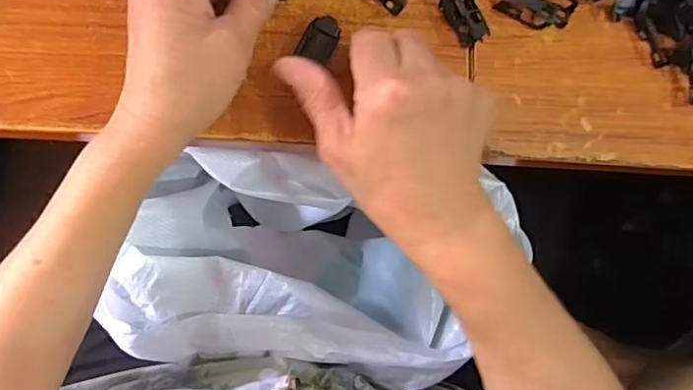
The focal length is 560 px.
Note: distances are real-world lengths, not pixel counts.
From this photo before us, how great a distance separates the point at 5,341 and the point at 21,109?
5.46 inches

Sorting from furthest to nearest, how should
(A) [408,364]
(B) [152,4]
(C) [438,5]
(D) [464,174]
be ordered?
(A) [408,364]
(C) [438,5]
(D) [464,174]
(B) [152,4]

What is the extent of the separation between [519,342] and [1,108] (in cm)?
33.3

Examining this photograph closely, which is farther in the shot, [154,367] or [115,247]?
[154,367]

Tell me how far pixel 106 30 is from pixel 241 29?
10.0 centimetres

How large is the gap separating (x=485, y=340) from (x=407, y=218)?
88 millimetres

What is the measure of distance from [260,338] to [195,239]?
9.7cm

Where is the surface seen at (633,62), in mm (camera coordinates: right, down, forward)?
(199, -94, 420)

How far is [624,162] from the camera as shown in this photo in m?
0.414

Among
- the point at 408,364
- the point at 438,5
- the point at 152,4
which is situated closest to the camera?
the point at 152,4

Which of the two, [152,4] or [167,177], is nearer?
[152,4]

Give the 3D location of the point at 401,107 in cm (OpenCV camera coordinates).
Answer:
(2.6, -4.3, 27.9)

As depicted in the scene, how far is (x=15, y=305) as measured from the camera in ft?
0.915

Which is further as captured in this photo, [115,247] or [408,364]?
[408,364]

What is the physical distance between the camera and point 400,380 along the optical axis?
452 millimetres

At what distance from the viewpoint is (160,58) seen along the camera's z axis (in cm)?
28.0

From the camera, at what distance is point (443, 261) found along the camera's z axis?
31.1cm

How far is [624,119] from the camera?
0.416 meters

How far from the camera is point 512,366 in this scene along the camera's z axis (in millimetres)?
330

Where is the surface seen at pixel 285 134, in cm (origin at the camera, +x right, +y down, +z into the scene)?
(-4.1, -3.9, 35.2)

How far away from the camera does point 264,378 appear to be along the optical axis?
1.219ft

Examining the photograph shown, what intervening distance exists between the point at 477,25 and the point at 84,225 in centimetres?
27.4

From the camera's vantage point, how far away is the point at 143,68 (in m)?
0.286
